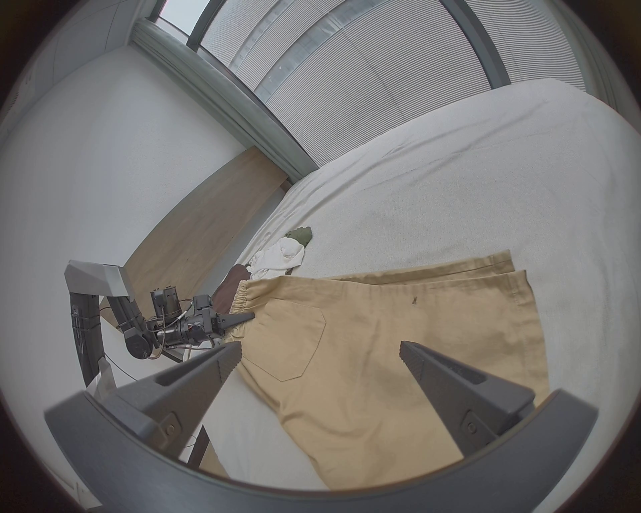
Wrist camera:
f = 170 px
- What's the z-distance of the spot at pixel (282, 137) from the camera? In mm, please.
- Around 1070mm.
- please estimate depth for the spot at pixel (344, 353)
In mm, please.
- Around 199mm.
- Range to the spot at pixel (477, 307)? In mm, please.
- Around 132mm.
- 430mm — is the spot at pixel (170, 218) closer than that to the camera? Return a boolean.
- False
- Compute the norm of the vector from the spot at pixel (170, 218) to the spot at pixel (344, 353). In mm, please.
- Around 1065mm.
- quick q: the spot at pixel (271, 133) farther from cam than the spot at pixel (250, 405)? Return a boolean.
- True
- Based on this photo, what's the distance between the spot at pixel (250, 405) and the spot at pixel (174, 243)? In mm, please.
- Around 890mm.
